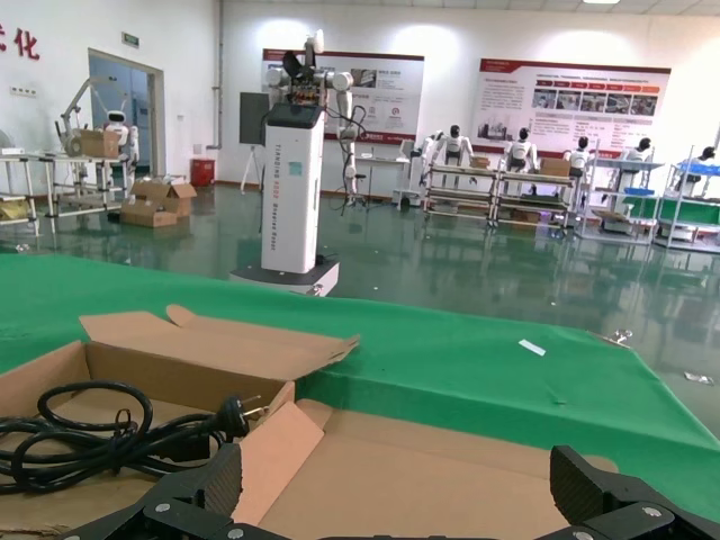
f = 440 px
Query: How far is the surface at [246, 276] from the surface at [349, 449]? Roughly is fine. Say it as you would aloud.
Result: Two hundred twenty-one centimetres.
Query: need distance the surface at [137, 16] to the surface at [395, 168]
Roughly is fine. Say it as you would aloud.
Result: Three hundred seventy-nine centimetres.
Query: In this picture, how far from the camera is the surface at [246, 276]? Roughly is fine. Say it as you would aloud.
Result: Two hundred fifty-three centimetres.
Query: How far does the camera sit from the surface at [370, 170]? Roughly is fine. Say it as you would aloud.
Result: Six hundred thirty-five centimetres.
